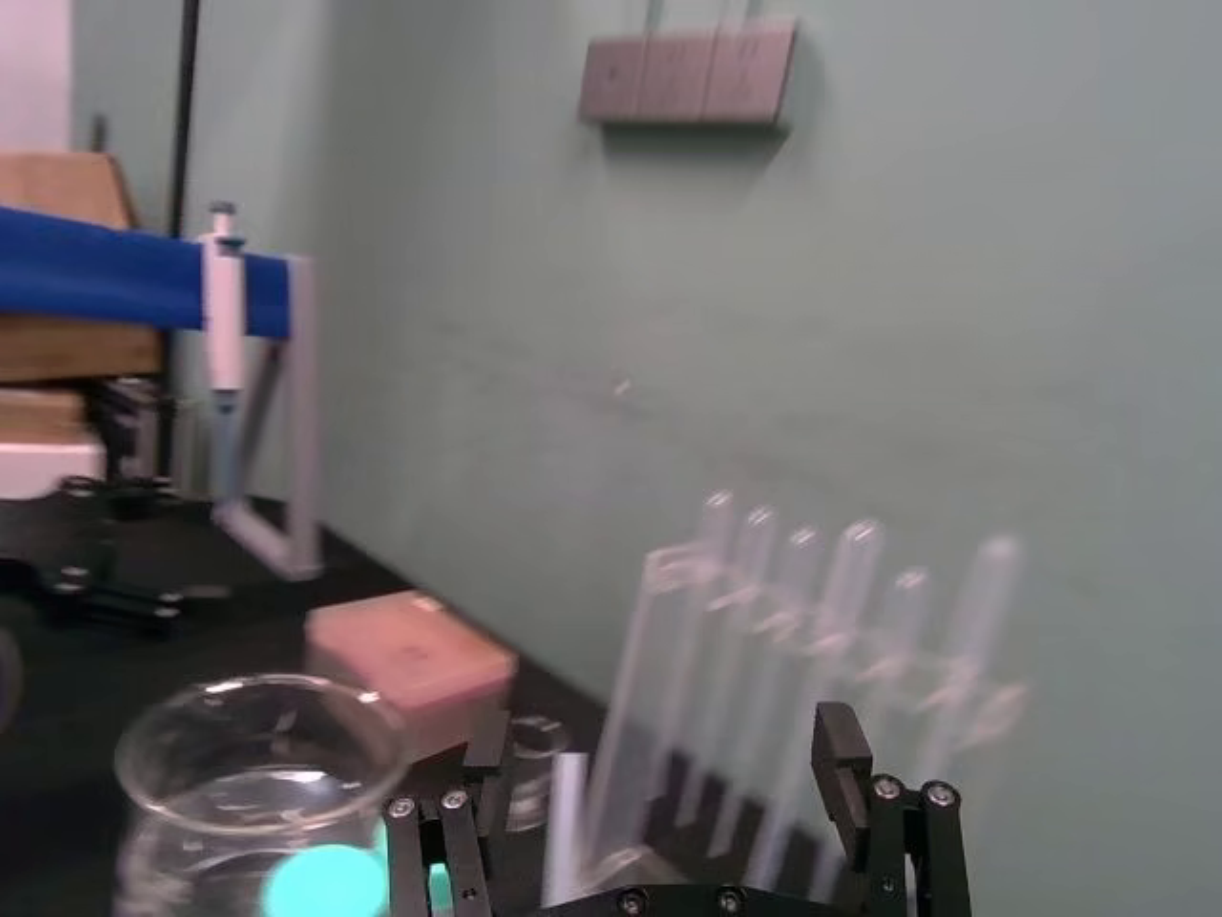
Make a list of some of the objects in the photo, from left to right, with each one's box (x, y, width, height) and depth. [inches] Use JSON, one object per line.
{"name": "cardboard box", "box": [0, 153, 160, 229], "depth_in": 58.0}
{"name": "cardboard box", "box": [0, 388, 88, 55], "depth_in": 58.6}
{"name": "glass beaker", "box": [115, 674, 296, 243], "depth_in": 11.5}
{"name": "white pipette", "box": [200, 203, 46, 301], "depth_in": 22.6}
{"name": "pink box", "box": [306, 590, 211, 170], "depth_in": 18.2}
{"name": "small glass beaker", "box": [506, 714, 63, 119], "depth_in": 17.2}
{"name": "pink box", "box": [580, 36, 65, 86], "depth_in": 32.5}
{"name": "clear test tube", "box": [582, 491, 151, 367], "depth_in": 14.8}
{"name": "pink box", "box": [636, 32, 78, 92], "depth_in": 30.4}
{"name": "clear test tube", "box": [676, 506, 99, 319], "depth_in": 12.9}
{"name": "pink box", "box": [703, 21, 95, 103], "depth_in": 28.3}
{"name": "clear test tube", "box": [708, 527, 115, 331], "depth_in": 12.0}
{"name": "clear test tube", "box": [745, 520, 139, 370], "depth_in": 11.2}
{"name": "clear test tube", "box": [808, 567, 122, 335], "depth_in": 10.8}
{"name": "clear test tube", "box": [913, 535, 110, 248], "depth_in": 10.4}

